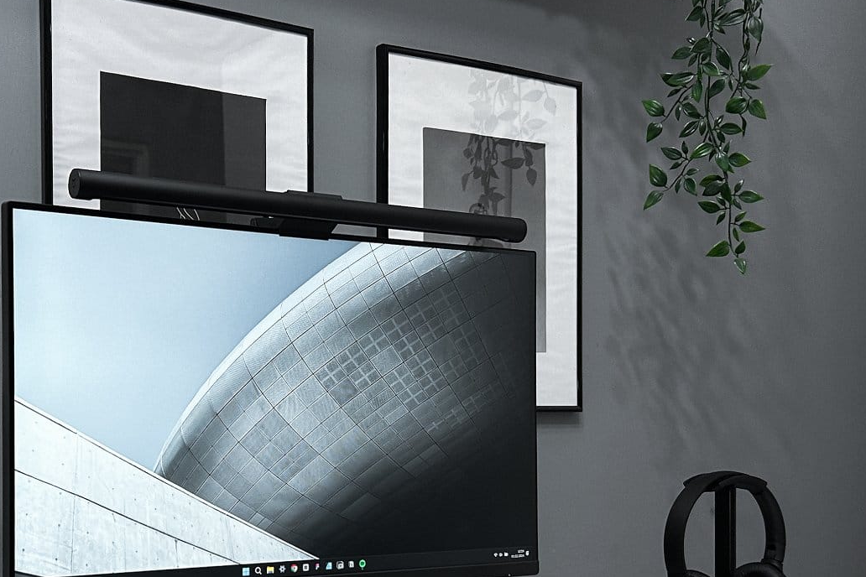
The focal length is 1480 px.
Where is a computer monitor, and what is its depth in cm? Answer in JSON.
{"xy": [258, 411], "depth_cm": 132.5}
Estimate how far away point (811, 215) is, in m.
2.062
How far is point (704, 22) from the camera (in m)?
1.875
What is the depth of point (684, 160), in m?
1.847
